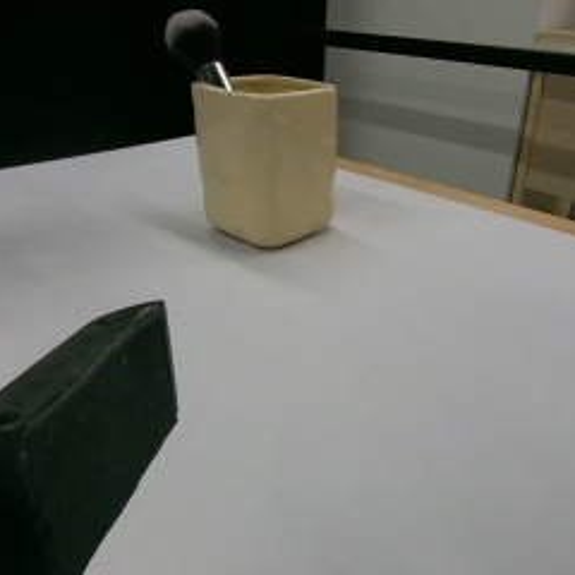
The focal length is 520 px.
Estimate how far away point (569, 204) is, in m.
1.970
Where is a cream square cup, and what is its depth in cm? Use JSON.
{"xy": [264, 123], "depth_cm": 33.7}
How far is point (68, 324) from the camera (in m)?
0.288
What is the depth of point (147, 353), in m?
0.084
